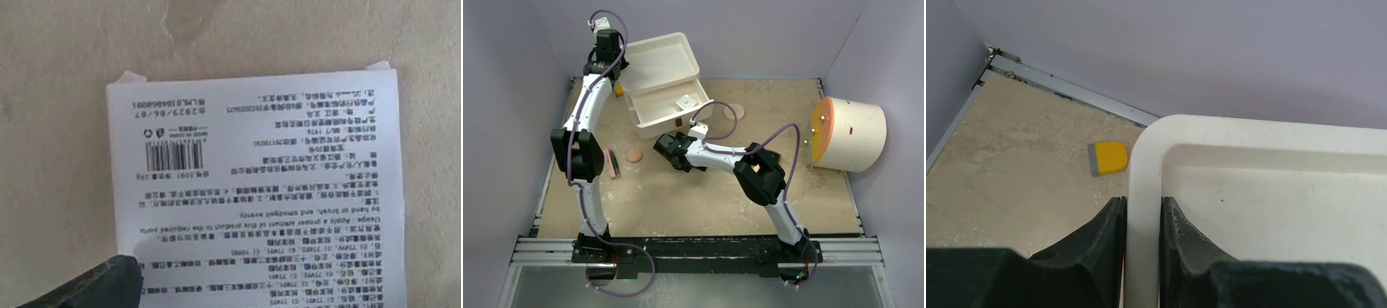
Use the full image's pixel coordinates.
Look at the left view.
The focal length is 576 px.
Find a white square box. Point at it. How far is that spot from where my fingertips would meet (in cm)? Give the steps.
Where the fingertips would meet: pixel (307, 269), depth ≈ 15.0 cm
White square box: pixel (265, 222), depth ≈ 16.8 cm
Forward = object depth - fingertip depth = 16.8 - 15.0 = 1.8 cm
Right of the fingertips ≈ -1.3 cm
Down from the fingertips ≈ -1.2 cm
Distance = sqrt(forward^2 + right^2 + down^2) = sqrt(1.8^2 + (-1.3)^2 + (-1.2)^2) = 2.5 cm
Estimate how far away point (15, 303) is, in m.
0.171
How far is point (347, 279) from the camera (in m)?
0.169
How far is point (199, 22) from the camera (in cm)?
16.4
